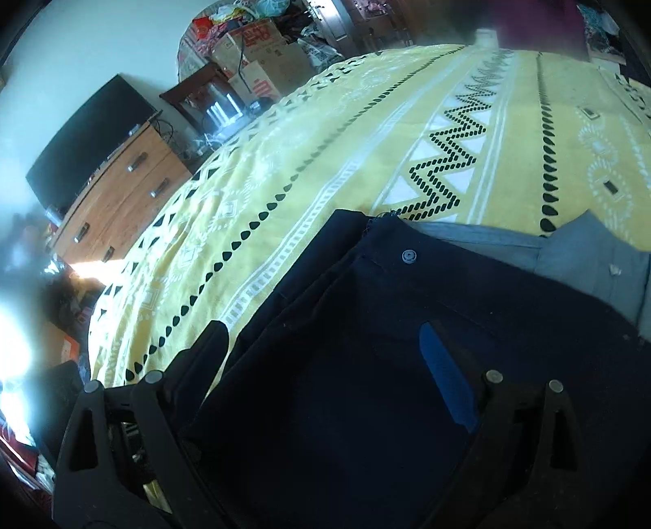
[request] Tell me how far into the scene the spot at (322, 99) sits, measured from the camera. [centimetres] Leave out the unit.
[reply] 54.5
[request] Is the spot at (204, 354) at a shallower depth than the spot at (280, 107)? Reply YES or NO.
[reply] YES
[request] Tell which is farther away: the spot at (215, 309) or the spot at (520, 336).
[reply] spot at (215, 309)
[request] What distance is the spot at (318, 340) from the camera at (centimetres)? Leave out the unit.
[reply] 17.6
